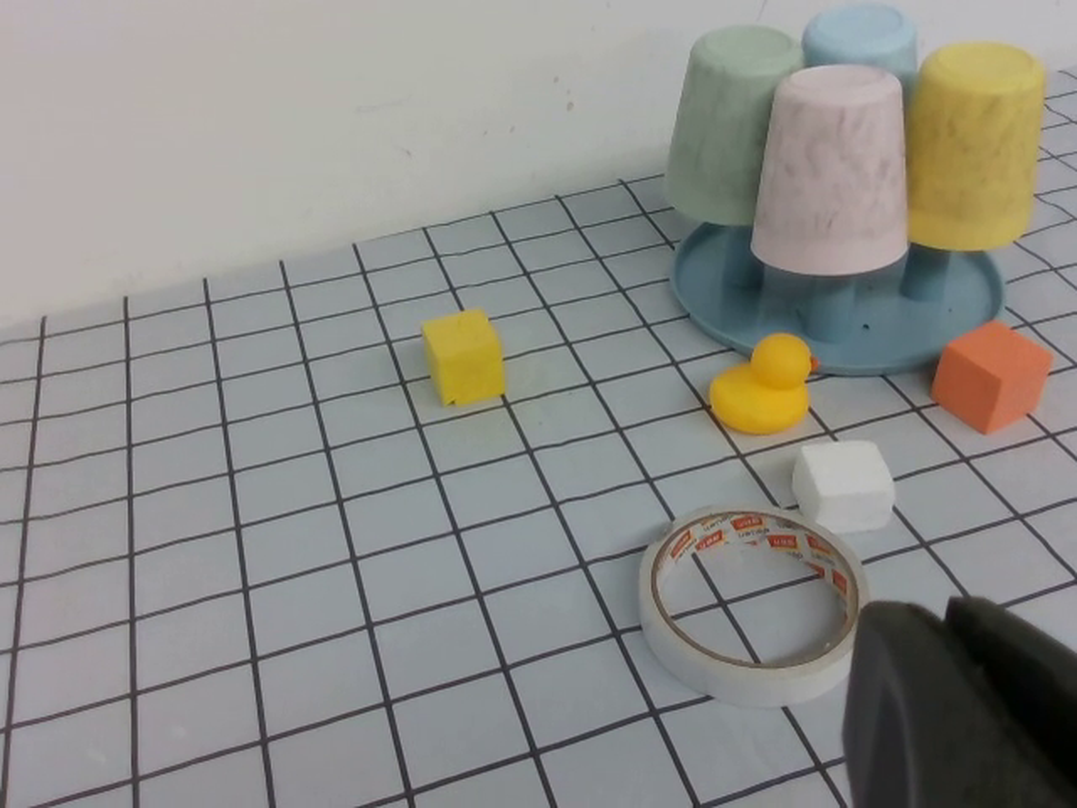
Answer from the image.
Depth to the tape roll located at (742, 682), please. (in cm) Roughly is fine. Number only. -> 39
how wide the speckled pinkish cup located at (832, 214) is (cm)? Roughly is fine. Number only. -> 7
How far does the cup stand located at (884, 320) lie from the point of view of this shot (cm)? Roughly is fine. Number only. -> 58
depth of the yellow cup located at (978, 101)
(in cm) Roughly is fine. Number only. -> 49
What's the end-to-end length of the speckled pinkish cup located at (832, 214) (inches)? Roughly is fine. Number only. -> 4
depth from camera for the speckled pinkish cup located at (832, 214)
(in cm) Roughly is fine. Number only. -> 50
